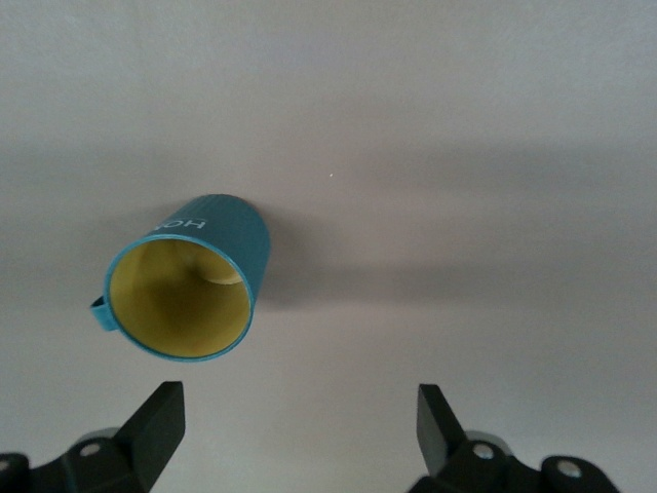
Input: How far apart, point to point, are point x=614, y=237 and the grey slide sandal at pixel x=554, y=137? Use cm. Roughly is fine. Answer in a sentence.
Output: I can't see the grey slide sandal here.
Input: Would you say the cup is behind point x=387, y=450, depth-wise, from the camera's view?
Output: no
